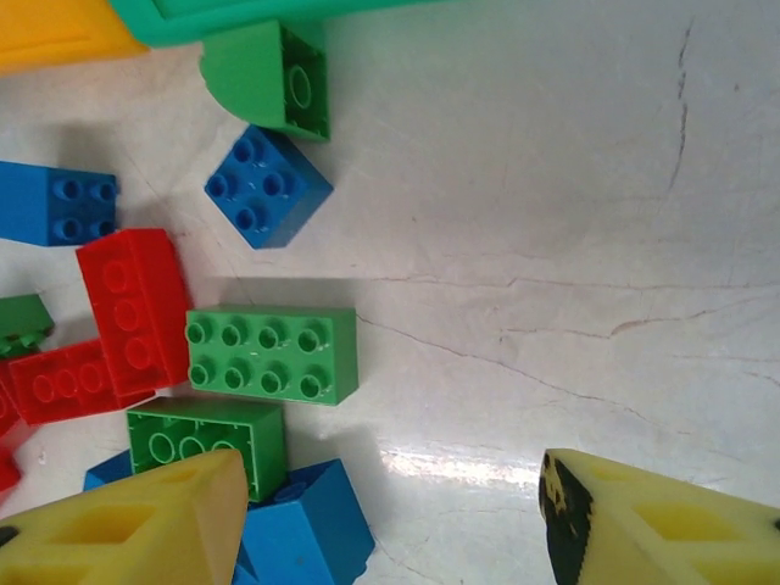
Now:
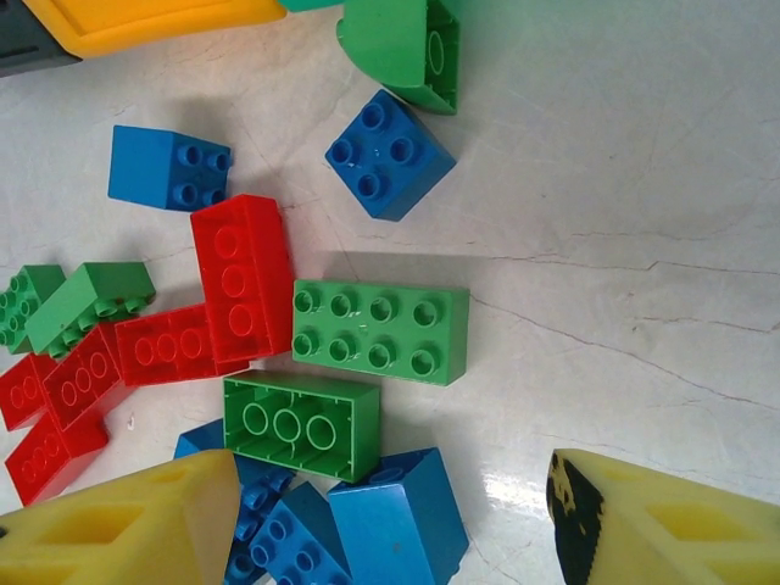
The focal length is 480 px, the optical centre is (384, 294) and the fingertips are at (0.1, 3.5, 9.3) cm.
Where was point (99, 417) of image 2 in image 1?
[8, 454]
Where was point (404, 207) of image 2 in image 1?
[286, 235]
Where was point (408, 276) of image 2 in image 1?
[299, 298]
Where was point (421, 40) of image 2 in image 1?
[278, 82]
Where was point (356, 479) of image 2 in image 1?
[262, 498]
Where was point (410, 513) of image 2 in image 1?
[309, 528]
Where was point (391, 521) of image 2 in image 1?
[293, 536]
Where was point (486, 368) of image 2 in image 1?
[377, 382]
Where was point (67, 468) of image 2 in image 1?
out of view
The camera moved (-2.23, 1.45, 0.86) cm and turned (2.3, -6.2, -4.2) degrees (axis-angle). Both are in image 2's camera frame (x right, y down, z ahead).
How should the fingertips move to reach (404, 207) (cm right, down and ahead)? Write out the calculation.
In image 1: (286, 235)
Lens distortion: small
Without the rotation = (286, 235) rotated by (-2.3, 6.2, 4.2) degrees = (343, 250)
Shift in x = 343 - 404 = -61 px
Pixels from centre = 343 - 384 = -41 px
Depth = (focal length * move right - pixels from centre * move ahead) / shift = (480 * (-2.23) - (-41) * 0.86) / (-61) = (-1070.4 - (-35.26)) / (-61) = -1035.14 / (-61) = 17.0 cm
Right of the camera = (x - centre x) * depth / focal length = (404 - 384) * 17.0 / 480 = 0.7 cm
Down from the camera = (y - centre y) * depth / focal length = (207 - 294) * 17.0 / 480 = -3.1 cm
From the fingertips = (right, down, depth) - fingertips = (0.7, -3.1, 17.0) - (0.1, 3.5, 9.3) = (0.6, -6.6, 7.7) cm
Between the fingers? no
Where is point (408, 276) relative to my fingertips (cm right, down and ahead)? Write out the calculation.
In image 1: (299, 298)
Lens distortion: small
Without the rotation = (299, 298) rotated by (-2.3, 6.2, 4.2) degrees = (351, 313)
Shift in x = 351 - 408 = -57 px
Pixels from centre = 351 - 384 = -33 px
Depth = (focal length * move right - pixels from centre * move ahead) / shift = (480 * (-2.23) - (-33) * 0.86) / (-57) = (-1070.4 - (-28.38)) / (-57) = -1042.02 / (-57) = 18.3 cm
Right of the camera = (x - centre x) * depth / focal length = (408 - 384) * 18.3 / 480 = 0.9 cm
Down from the camera = (y - centre y) * depth / focal length = (276 - 294) * 18.3 / 480 = -0.7 cm
From the fingertips = (right, down, depth) - fingertips = (0.9, -0.7, 18.3) - (0.1, 3.5, 9.3) = (0.8, -4.2, 9.0) cm
Between the fingers? no
